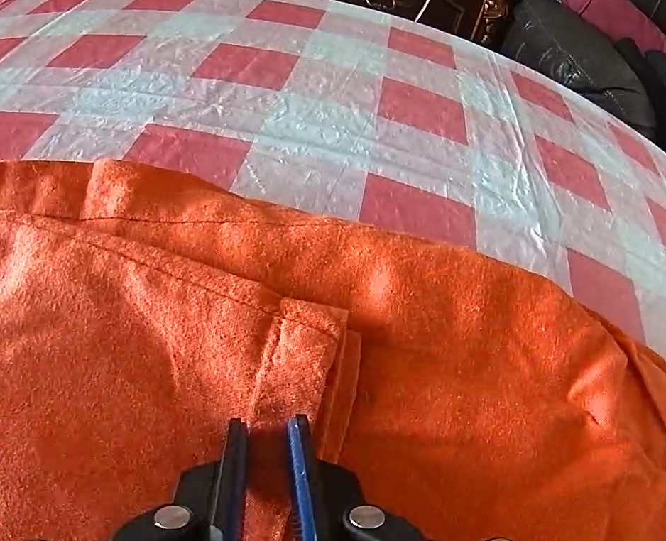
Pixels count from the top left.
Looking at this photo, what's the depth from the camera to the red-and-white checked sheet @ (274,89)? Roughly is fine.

242 millimetres.

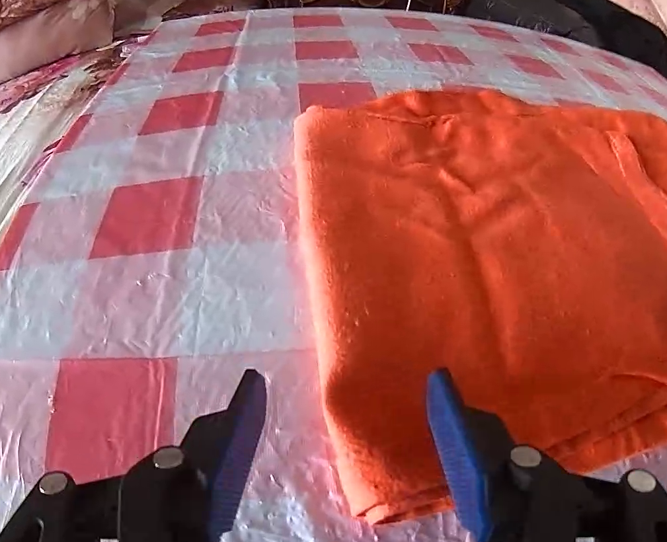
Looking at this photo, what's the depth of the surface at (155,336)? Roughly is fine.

148 millimetres.

